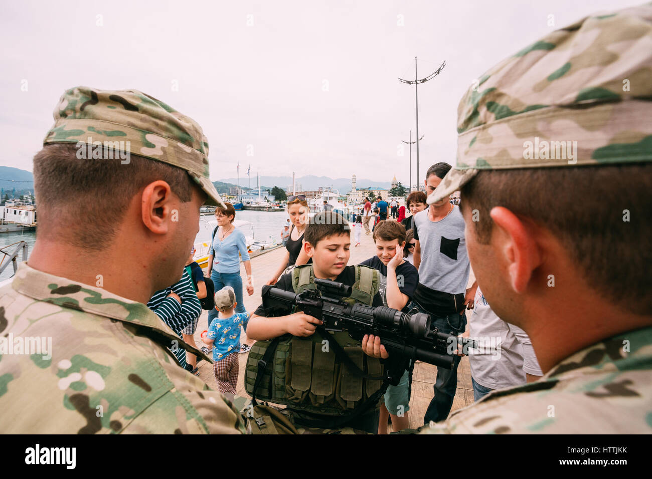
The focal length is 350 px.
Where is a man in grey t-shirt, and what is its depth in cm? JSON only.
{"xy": [441, 280], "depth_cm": 205.6}
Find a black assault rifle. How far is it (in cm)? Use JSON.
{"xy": [368, 322], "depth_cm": 121.4}
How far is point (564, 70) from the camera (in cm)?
67.4
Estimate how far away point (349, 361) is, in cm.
132.5
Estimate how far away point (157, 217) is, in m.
0.904
